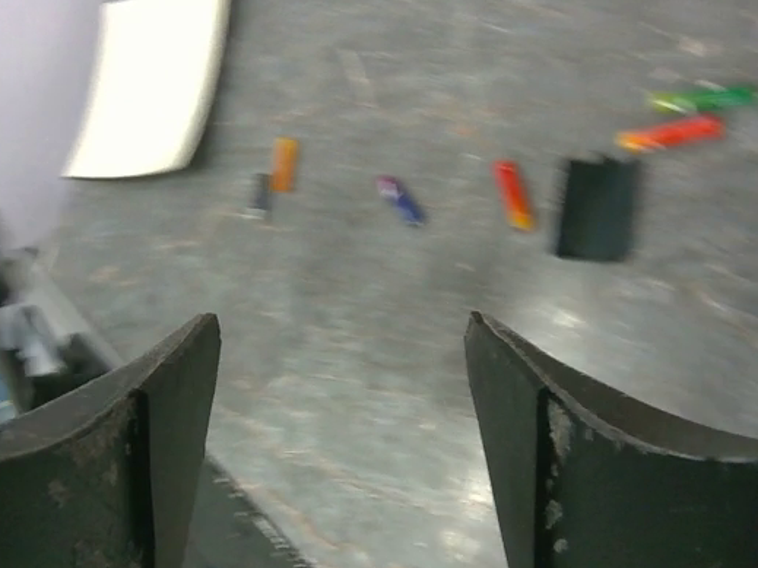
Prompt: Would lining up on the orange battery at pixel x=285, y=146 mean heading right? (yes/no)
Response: no

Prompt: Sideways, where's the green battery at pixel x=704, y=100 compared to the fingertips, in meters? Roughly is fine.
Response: 0.18 meters to the right

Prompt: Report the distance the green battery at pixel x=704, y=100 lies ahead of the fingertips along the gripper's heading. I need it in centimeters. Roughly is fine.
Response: 15 centimeters

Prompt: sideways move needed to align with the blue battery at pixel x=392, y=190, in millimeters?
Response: 33 millimeters to the right

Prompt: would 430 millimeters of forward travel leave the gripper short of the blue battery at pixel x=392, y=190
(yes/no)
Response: no

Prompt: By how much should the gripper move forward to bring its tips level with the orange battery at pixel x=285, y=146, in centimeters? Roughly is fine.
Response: 28 centimeters

